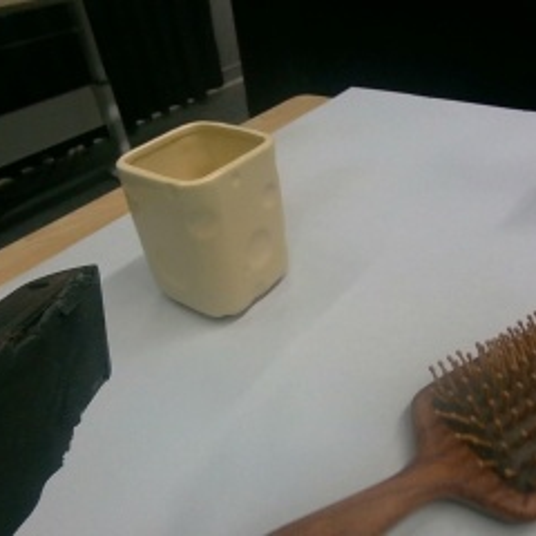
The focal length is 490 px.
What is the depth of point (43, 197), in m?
1.90
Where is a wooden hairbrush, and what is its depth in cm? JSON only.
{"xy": [521, 441], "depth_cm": 22.2}
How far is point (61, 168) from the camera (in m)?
2.09
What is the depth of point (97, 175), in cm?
202.8
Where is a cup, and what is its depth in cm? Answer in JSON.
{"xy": [217, 186], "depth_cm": 28.2}
